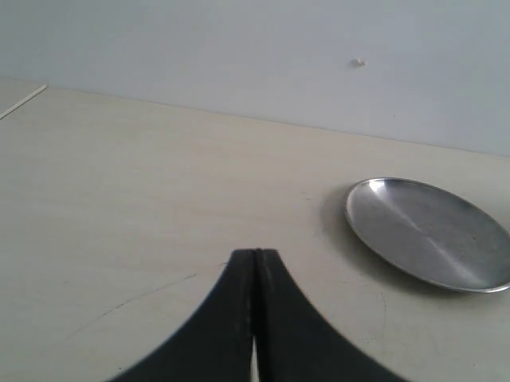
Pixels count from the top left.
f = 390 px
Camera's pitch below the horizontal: 34 degrees
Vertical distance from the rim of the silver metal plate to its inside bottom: 1.5 centimetres
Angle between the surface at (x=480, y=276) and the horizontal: 11 degrees
